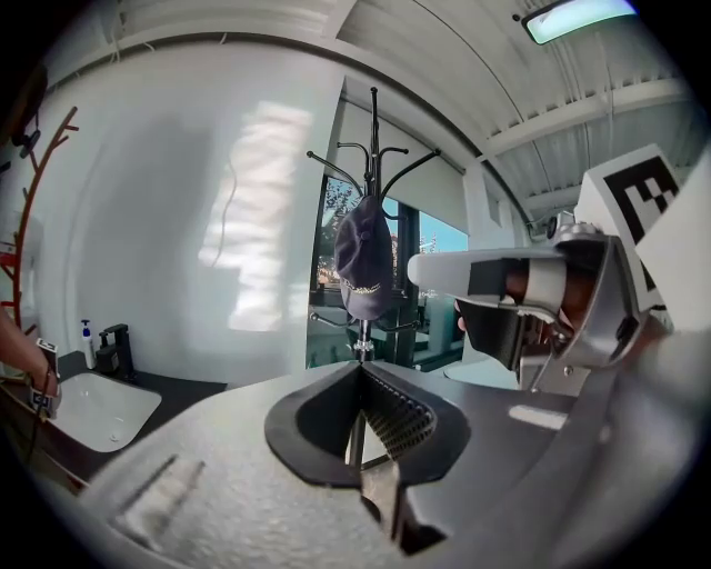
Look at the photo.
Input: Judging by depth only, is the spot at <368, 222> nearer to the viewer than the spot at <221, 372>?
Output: Yes
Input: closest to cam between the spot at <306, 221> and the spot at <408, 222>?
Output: The spot at <306, 221>
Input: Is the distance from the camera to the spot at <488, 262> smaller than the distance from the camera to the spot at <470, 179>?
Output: Yes
